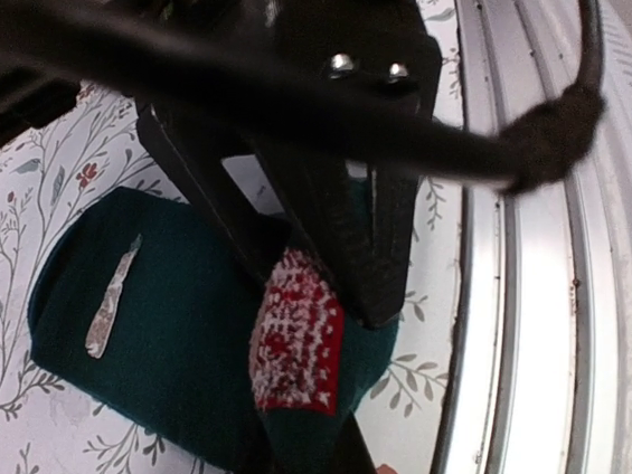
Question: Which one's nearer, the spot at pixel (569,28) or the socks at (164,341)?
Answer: The socks at (164,341).

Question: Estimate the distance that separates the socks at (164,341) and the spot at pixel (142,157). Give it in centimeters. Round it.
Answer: 10 centimeters.

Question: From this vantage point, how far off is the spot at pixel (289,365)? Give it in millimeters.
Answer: 77 millimeters.

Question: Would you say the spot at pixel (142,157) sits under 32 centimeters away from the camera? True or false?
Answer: True.

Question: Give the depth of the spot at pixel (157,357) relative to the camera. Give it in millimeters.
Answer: 122 millimeters.

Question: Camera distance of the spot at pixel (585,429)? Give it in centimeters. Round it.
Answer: 9 centimeters.

